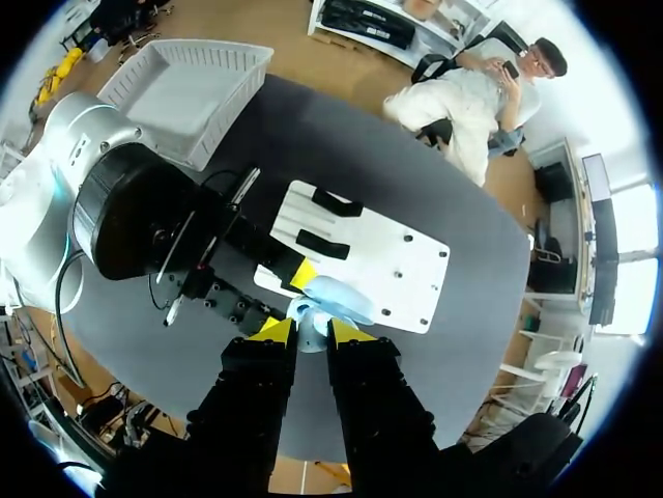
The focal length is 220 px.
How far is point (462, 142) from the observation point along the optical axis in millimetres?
792

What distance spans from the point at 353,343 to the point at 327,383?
0.901 ft

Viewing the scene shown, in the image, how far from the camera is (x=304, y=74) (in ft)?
3.854

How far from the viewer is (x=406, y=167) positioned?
1.166ft

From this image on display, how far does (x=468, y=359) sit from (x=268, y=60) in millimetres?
704

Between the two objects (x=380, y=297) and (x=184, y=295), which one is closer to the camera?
(x=184, y=295)

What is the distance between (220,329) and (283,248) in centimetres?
22.2

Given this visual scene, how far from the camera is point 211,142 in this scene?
275mm

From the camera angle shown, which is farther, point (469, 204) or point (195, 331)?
point (469, 204)

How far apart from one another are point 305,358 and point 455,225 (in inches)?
13.99

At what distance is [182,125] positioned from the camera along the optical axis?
297 millimetres

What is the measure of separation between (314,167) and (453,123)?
935 millimetres

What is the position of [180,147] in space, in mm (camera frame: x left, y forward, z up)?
(238, 296, 161)

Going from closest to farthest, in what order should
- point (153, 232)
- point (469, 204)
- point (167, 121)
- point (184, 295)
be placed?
point (153, 232) → point (184, 295) → point (167, 121) → point (469, 204)

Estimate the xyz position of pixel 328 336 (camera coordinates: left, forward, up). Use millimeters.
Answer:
(-5, 99, -46)

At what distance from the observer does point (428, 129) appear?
1.105 meters

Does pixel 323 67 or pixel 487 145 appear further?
pixel 323 67

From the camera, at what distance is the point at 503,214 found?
1.325 ft

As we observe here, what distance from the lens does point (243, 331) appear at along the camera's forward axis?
12.9 centimetres

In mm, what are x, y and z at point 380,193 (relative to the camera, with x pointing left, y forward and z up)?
(-99, 340, 78)

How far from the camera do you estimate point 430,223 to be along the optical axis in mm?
352

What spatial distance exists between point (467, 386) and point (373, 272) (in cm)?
40.3

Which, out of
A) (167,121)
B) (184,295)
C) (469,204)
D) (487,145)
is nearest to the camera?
(184,295)
